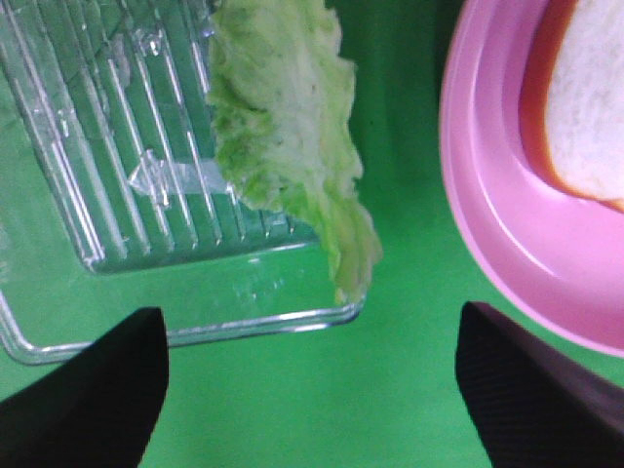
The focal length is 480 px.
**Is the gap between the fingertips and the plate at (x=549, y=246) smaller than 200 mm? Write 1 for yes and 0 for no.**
1

